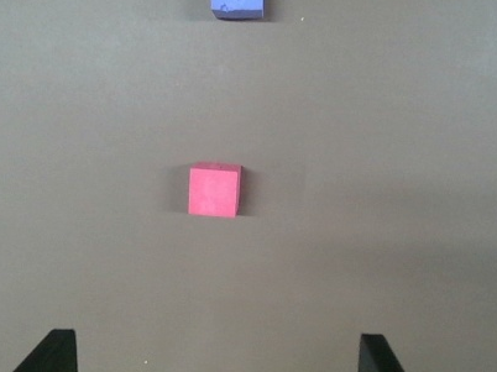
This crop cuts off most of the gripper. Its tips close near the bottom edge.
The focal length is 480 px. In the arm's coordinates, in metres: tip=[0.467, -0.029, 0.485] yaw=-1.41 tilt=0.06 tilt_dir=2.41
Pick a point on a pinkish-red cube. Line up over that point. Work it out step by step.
Pinkish-red cube: at (213, 181)
Where the gripper would land: (258, 179)
Offset right in the picture ≈ -0.055 m
Offset up in the picture ≈ 0.006 m
Picture right, in the arm's axes = (cos(yaw), sin(yaw)) = (cos(-1.41), sin(-1.41)) = (0.160, -0.987)
Picture up, in the arm's axes = (-sin(yaw), cos(yaw)) = (0.987, 0.160)
Move = offset right × picture right + offset up × picture up = -0.055 × (0.160, -0.987) + 0.006 × (0.987, 0.160) = (-0.003, 0.055) m
Goal = tip + move = (0.467, -0.029) + (-0.003, 0.055) = (0.464, 0.026) m
Length of the move = √((-0.003)² + 0.055²) = 0.055 m
Lined up before the move (within 0.02 m)? 0.055 ≥ 0.02, so no
